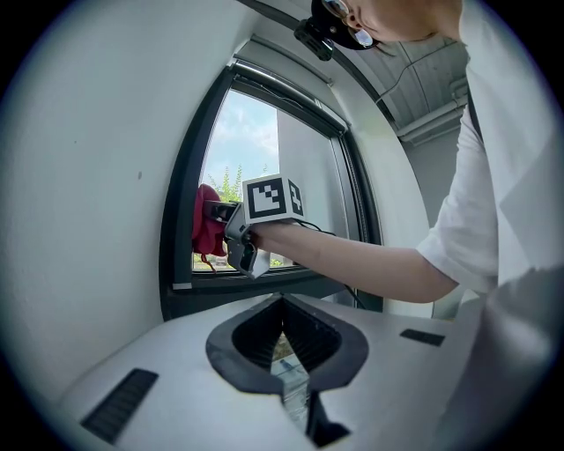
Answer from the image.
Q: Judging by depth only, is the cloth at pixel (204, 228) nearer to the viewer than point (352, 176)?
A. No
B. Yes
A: B.
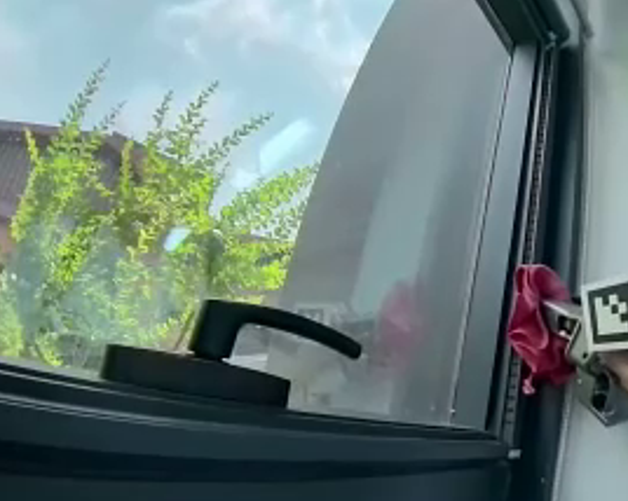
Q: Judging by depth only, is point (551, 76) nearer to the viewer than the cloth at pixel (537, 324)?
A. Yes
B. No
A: B.
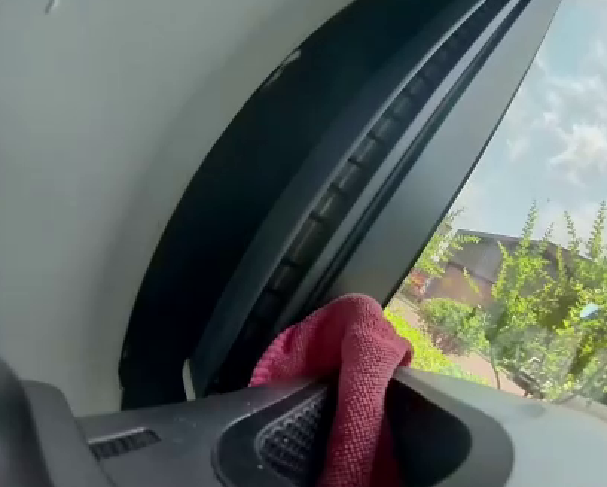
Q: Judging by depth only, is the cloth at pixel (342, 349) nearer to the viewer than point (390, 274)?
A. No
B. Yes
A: B.
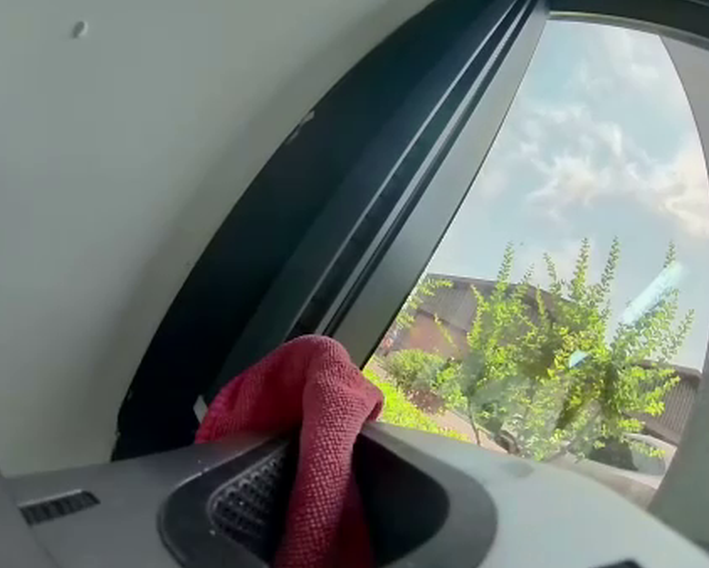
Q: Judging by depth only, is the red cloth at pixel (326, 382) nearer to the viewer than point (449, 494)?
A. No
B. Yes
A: A.
